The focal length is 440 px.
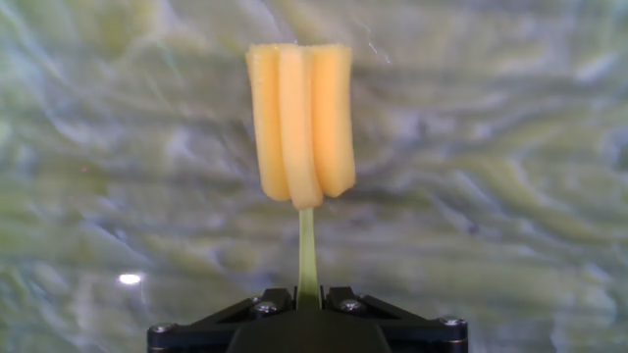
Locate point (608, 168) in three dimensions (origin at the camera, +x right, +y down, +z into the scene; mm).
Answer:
(163, -2, 248)

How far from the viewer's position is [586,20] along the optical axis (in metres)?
0.21

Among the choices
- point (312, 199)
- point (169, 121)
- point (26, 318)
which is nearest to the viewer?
point (312, 199)

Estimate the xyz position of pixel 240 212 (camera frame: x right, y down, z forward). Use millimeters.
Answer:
(-49, 25, 282)

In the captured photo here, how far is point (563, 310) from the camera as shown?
30.7cm

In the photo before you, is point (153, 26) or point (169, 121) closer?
point (153, 26)

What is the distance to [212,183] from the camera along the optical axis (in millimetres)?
272

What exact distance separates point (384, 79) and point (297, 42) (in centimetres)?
4.8

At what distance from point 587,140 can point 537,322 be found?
0.14 m

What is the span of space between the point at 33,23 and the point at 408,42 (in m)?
0.19

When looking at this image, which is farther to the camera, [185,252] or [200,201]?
[185,252]

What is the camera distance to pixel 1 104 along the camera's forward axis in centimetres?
25.3

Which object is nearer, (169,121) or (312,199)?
(312,199)

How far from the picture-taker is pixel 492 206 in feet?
0.88

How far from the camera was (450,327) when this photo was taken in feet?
0.38

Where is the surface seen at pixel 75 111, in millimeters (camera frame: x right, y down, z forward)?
(-137, -35, 252)

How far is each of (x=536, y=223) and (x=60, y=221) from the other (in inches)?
12.00

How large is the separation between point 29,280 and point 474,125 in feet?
1.07

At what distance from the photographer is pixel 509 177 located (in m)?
0.26

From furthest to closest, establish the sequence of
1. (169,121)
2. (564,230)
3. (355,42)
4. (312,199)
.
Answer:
1. (564,230)
2. (169,121)
3. (355,42)
4. (312,199)

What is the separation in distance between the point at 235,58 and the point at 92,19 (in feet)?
0.24

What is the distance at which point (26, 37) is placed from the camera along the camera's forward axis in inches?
9.10

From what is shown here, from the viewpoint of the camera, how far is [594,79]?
0.732 ft
